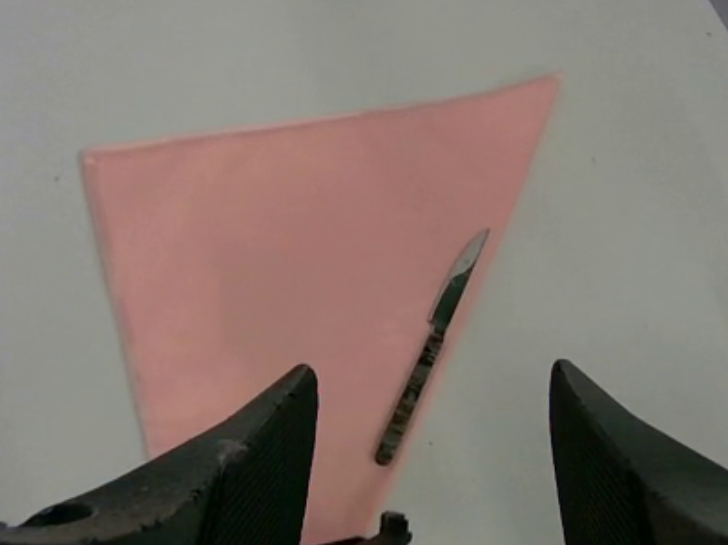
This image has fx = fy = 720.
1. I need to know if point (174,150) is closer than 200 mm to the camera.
no
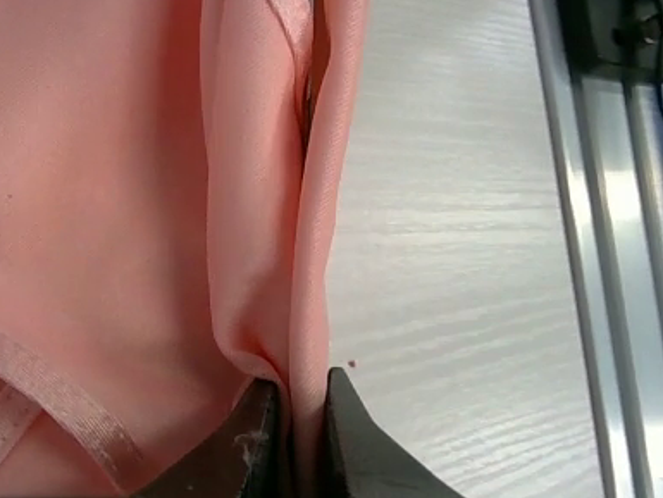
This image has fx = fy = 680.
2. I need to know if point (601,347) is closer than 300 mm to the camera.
yes
